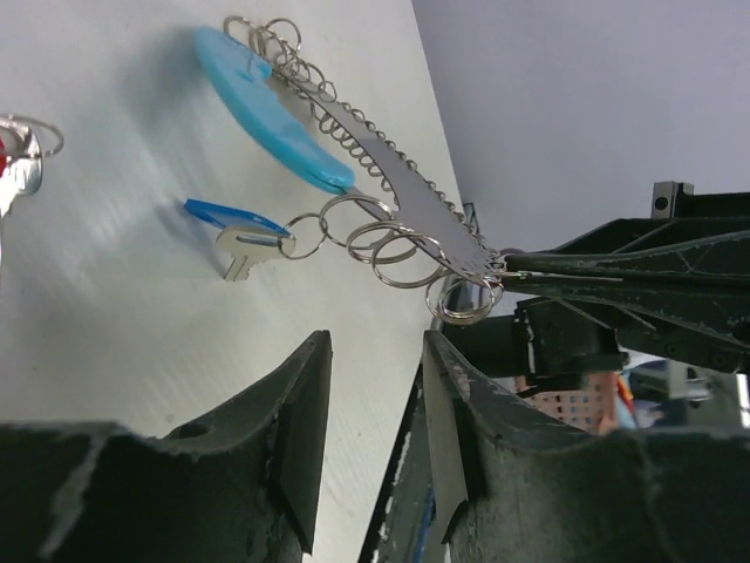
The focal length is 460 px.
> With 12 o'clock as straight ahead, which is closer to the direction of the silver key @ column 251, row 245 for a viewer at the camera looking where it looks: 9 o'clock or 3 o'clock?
9 o'clock
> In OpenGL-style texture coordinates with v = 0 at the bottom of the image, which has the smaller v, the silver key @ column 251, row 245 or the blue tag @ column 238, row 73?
the silver key
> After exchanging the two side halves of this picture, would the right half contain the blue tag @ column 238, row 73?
yes
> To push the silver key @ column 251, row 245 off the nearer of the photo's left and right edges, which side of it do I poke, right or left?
right
